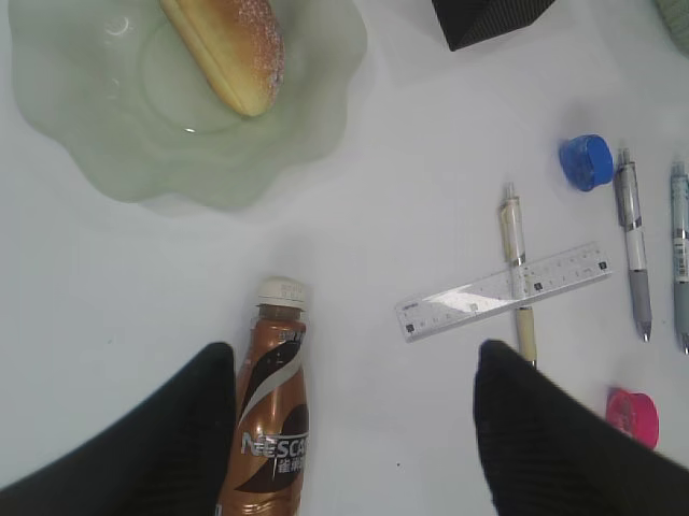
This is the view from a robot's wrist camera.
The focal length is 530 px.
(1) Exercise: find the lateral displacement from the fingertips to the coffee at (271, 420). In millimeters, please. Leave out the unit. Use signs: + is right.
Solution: -49
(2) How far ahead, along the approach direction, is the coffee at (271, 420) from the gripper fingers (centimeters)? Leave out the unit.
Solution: 16.3
